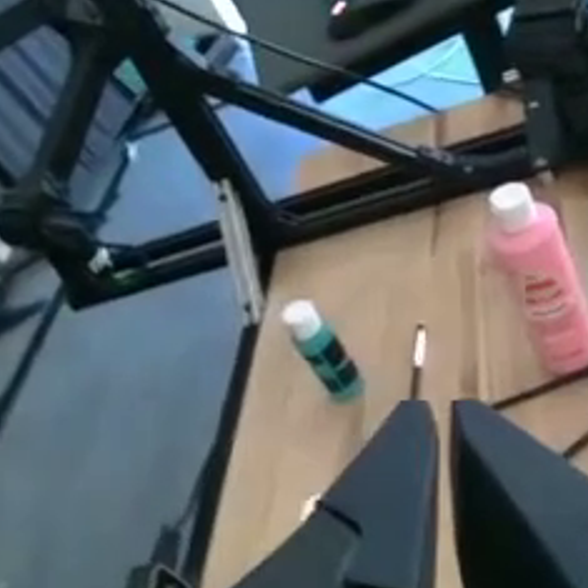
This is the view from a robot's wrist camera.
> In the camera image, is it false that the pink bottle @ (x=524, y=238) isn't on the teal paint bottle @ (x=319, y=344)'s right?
Yes
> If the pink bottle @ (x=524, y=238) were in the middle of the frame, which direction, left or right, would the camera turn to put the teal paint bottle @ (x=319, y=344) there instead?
Left
